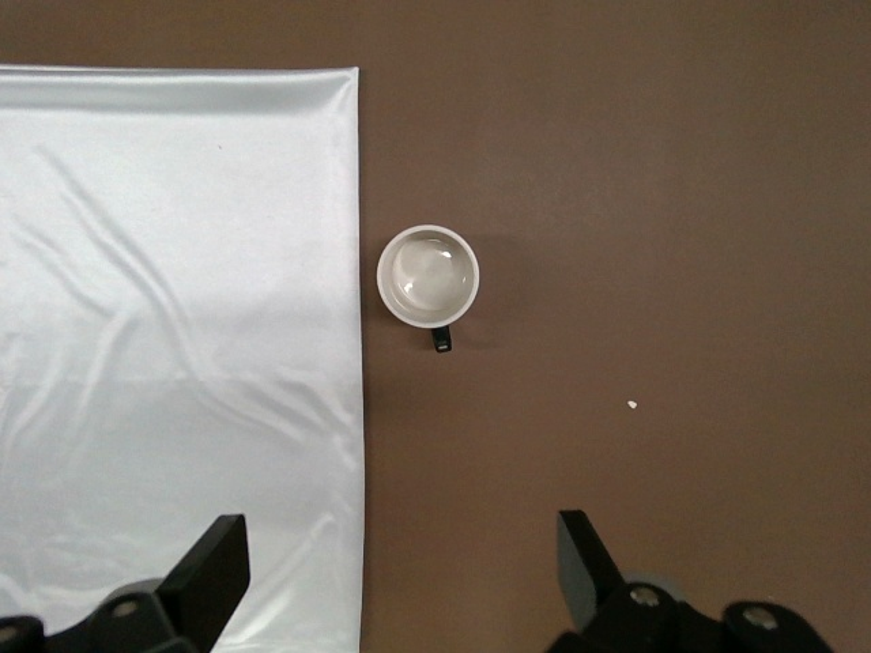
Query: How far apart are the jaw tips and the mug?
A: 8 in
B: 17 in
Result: B
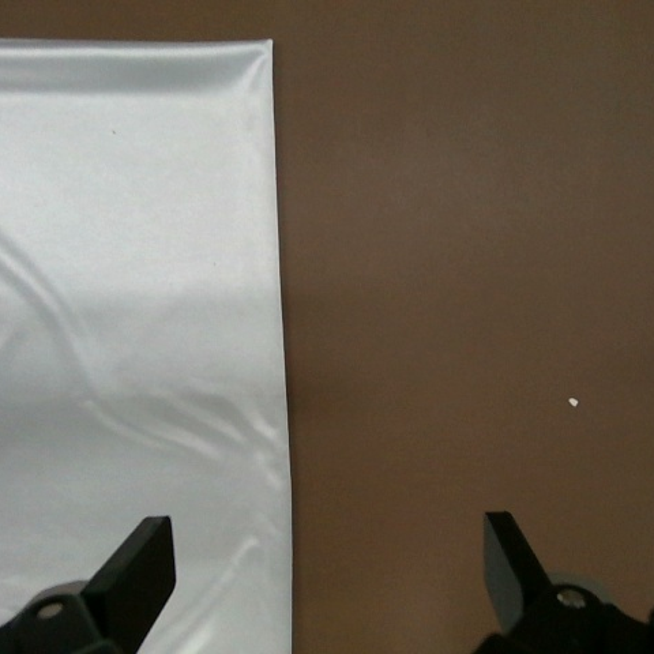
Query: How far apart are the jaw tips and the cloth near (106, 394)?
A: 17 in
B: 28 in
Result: A
